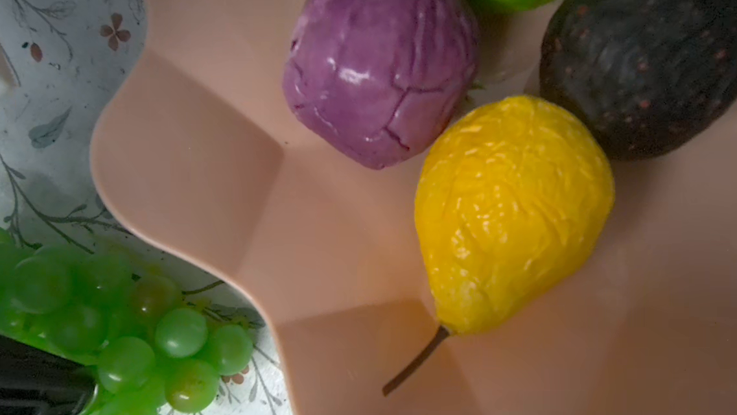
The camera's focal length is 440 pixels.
Question: The yellow fruit at (516, 180) doesn't move. Which direction in the frame, up or down, does the purple ball at (378, 74) have to travel to reach it?
Answer: Down

Question: Is the yellow fruit at (516, 180) thinner than 0.04 m in width?
Answer: No

Question: which way would the yellow fruit at (516, 180) have to go, left or right, to be in the middle of the frame horizontally?
Answer: Left

Question: Which horizontal direction does the yellow fruit at (516, 180) take toward the purple ball at (378, 74) in this image, right or left?
Answer: Left

